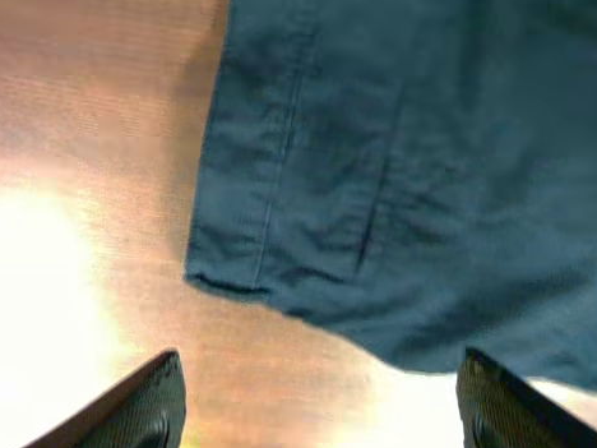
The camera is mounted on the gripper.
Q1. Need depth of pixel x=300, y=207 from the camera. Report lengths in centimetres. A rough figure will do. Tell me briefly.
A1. Pixel x=300, y=207 sits 24 cm from the camera.

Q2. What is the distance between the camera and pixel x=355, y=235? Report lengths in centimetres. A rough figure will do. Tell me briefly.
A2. The z-distance from the camera to pixel x=355, y=235 is 24 cm.

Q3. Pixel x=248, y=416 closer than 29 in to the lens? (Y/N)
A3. Y

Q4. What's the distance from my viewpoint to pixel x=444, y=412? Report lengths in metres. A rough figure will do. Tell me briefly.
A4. The depth of pixel x=444, y=412 is 0.30 m.

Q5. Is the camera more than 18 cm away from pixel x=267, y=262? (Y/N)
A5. Y

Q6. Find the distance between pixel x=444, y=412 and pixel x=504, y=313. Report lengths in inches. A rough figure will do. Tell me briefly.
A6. The distance of pixel x=444, y=412 from pixel x=504, y=313 is about 4 in.

